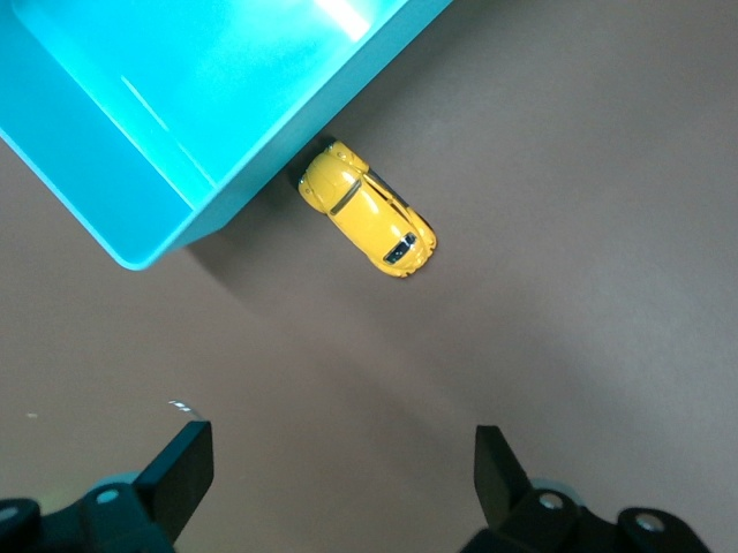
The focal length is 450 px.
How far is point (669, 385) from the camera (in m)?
0.332
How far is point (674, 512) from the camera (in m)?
0.354
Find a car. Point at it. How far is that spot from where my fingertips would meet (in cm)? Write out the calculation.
Where the fingertips would meet: pixel (344, 450), depth ~ 16.4 cm
Car: pixel (369, 220), depth ~ 30.1 cm
Forward = object depth - fingertip depth = 30.1 - 16.4 = 13.7 cm
Right of the fingertips ~ 0.8 cm
Down from the fingertips ~ -10.3 cm
Straight-line distance = sqrt(forward**2 + right**2 + down**2) = sqrt(13.7**2 + 0.8**2 + (-10.3)**2) = 17.2 cm
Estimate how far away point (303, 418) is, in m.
0.374
